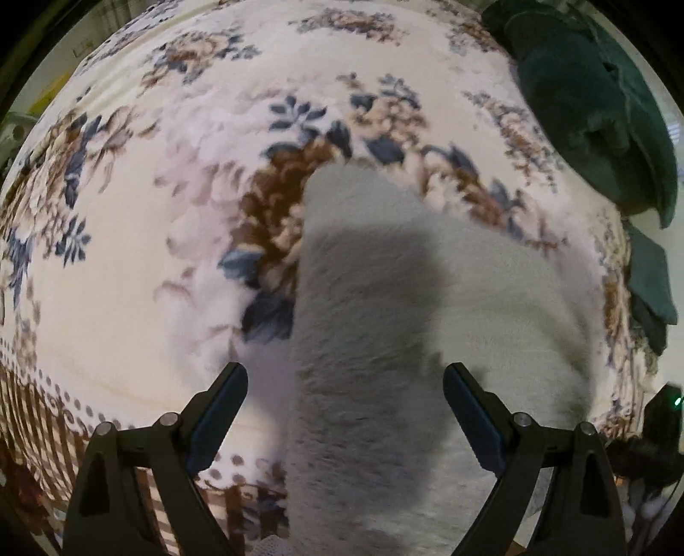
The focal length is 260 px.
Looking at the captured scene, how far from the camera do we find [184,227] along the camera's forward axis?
0.650 feet

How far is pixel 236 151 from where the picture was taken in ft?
0.718

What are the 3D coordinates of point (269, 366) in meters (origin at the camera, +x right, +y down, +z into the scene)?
(-0.061, 0.060, 0.195)

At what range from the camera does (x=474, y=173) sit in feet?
0.906

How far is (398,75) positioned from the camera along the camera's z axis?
289 millimetres

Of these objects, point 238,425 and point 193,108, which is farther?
point 193,108

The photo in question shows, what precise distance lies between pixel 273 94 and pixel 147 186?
7.09 inches

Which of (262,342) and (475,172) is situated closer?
(262,342)

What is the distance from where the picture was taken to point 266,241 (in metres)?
0.215

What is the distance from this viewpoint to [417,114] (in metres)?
0.275

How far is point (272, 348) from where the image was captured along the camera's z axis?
200 millimetres

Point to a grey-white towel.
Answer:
[411, 342]

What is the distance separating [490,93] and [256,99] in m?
0.413

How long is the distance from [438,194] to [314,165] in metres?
0.133

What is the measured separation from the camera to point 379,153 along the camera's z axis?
250 mm

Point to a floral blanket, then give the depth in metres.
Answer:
[141, 265], 0.182 metres

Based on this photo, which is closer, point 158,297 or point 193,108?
point 158,297

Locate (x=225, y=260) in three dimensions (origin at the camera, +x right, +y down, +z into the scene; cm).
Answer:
(-10.1, -2.5, 20.4)

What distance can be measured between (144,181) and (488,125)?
0.466 meters
